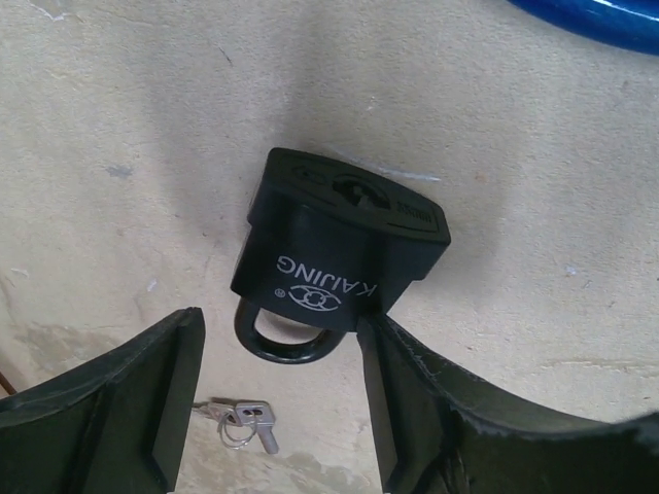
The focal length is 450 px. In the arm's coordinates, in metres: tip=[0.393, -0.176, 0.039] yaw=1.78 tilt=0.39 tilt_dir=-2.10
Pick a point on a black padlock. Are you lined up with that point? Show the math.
Black padlock: pixel (341, 253)
Going straight down, the gripper lands at: (307, 273)
Error right in the image ≈ 0.019 m
Error up in the image ≈ 0.031 m
Image right, in the arm's axes = (cos(yaw), sin(yaw)) = (cos(1.78), sin(1.78)) = (-0.208, 0.978)
Image up, in the arm's axes = (-sin(yaw), cos(yaw)) = (-0.978, -0.208)
Move = error right × image right + error up × image up = 0.019 × (-0.208, 0.978) + 0.031 × (-0.978, -0.208) = (-0.034, 0.012) m
New position = tip + move = (0.393, -0.176) + (-0.034, 0.012) = (0.359, -0.164) m
Distance to move = √((-0.034)² + 0.012²) = 0.036 m
Lined up (within 0.02 m)? 0.036 ≥ 0.02, so no
